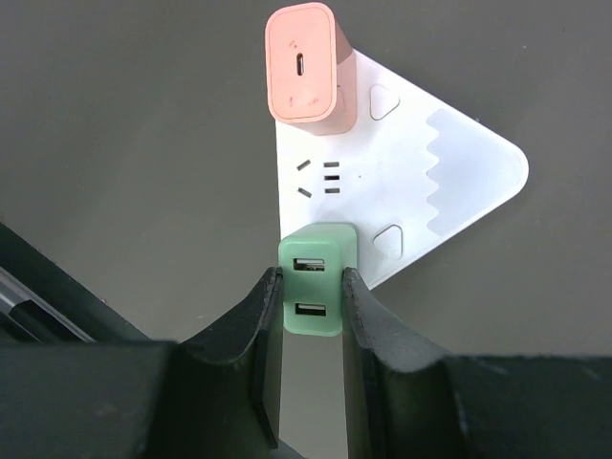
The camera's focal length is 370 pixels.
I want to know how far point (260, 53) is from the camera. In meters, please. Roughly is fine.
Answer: 0.21 m
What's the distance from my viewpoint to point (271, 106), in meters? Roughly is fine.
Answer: 0.14 m
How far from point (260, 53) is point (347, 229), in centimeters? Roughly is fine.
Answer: 12 cm
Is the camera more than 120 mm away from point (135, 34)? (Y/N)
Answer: Y
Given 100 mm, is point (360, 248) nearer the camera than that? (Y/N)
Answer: N
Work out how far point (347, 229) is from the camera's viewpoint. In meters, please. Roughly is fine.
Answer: 0.17 m
